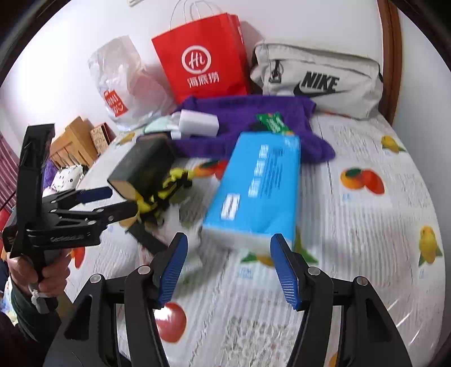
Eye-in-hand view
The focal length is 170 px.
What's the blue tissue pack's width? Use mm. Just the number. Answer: 84
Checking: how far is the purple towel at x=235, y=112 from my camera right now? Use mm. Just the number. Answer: 407
